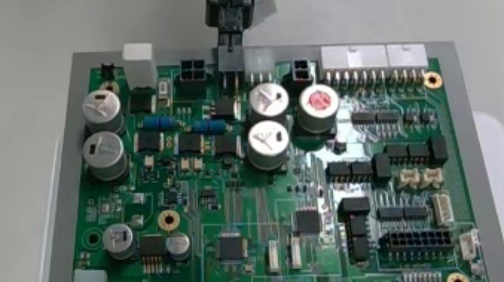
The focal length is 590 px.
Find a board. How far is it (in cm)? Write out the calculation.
Position in the image: (293, 257)
Edge pixels: (78, 213), (470, 205)
Size in pixels = sqrt((470 - 78)^2 + (213 - 205)^2) = 392 px
Real size ≈ 17.0 cm
Distance = focal length * real size / size in pixels = 590 * 17.0 / 392 = 25.6 cm
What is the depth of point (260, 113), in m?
0.258
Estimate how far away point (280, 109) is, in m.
0.258
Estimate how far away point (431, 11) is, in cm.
49.8
